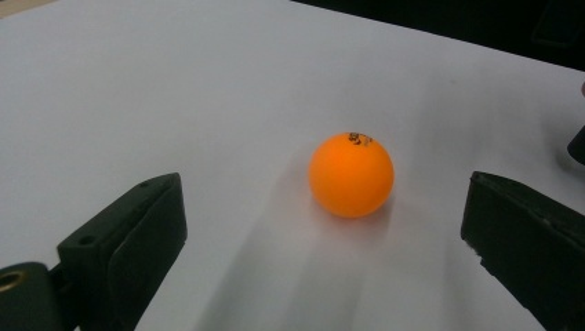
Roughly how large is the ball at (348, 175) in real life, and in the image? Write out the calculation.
Actual size ≈ 3.8 cm
Endpoints: (308, 175), (393, 175)
Size in pixels = 393 − 308 = 85 px
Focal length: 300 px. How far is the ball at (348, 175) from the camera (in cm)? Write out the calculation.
Depth = focal length × actual size / size in pixels = 300 × 3.8 / 85 = 13.4 cm
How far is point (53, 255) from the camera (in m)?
0.13
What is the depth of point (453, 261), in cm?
14.1
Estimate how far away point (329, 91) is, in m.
0.23
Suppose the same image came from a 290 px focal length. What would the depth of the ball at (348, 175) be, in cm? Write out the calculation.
Depth = focal length × actual size / size in pixels = 290 × 3.8 / 85 = 13.0 cm
